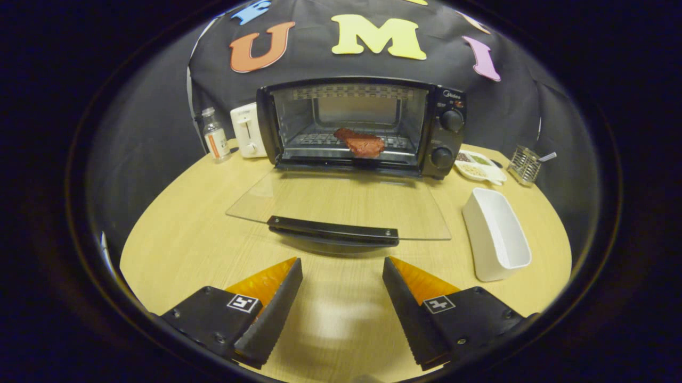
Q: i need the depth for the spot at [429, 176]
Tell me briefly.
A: Roughly 317 millimetres.
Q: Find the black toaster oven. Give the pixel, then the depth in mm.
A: [362, 125], 451 millimetres
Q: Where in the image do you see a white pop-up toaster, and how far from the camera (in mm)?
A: [247, 130], 335 millimetres
